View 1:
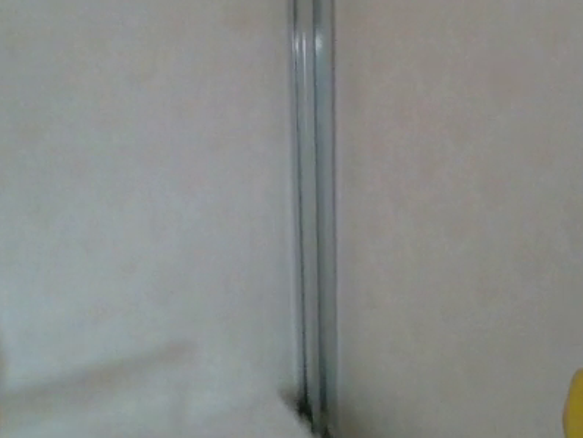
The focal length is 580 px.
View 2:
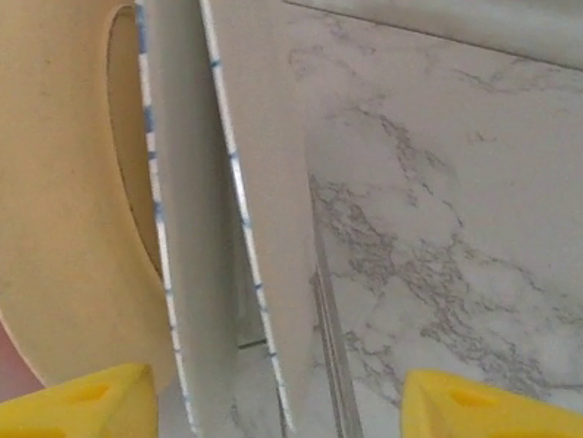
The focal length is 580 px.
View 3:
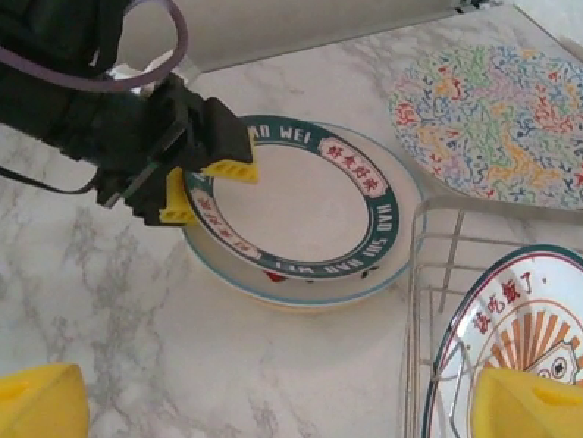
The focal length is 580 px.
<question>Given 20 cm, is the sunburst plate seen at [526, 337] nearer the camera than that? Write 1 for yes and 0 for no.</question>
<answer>0</answer>
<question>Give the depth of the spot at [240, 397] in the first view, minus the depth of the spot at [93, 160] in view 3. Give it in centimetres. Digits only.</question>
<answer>27.8</answer>
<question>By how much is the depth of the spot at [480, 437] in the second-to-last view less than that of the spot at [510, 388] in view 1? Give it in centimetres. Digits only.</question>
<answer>34.2</answer>
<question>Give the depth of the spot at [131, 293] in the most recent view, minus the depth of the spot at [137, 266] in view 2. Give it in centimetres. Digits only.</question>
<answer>30.7</answer>
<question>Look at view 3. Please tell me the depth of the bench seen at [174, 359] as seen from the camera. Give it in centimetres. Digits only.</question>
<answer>44.5</answer>
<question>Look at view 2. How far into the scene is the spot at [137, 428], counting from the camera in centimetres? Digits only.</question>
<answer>8.5</answer>
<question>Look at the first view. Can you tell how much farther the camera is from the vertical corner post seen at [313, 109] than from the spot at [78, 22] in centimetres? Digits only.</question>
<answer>10.4</answer>
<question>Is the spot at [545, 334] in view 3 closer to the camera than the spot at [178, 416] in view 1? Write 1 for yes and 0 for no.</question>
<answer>1</answer>
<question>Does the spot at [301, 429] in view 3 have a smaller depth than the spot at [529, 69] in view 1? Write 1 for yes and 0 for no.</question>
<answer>0</answer>
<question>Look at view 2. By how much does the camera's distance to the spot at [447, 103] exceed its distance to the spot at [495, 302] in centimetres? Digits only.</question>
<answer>7.2</answer>
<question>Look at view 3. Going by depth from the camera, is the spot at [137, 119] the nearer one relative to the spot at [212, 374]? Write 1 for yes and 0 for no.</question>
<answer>1</answer>
